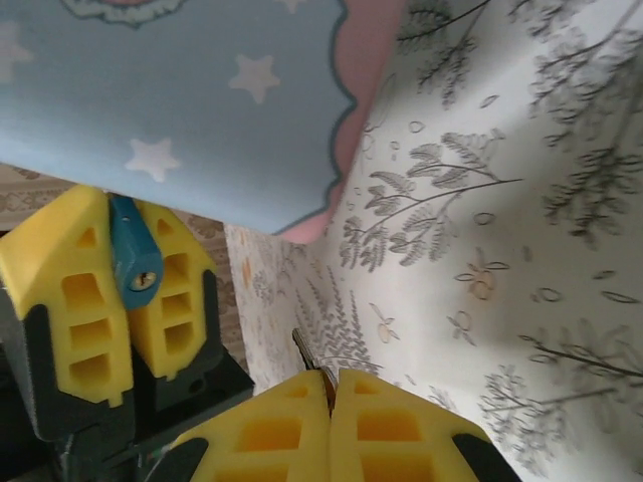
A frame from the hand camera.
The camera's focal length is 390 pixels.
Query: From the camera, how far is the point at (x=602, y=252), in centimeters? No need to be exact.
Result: 7 cm
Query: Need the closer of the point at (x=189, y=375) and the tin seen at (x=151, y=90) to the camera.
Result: the tin seen at (x=151, y=90)
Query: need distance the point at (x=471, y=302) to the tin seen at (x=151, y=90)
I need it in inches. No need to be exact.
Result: 4 in
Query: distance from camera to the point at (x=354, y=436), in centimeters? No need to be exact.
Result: 6 cm
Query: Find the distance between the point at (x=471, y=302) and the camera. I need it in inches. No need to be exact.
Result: 4 in
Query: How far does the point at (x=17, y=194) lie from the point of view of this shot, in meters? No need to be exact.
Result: 0.65 m
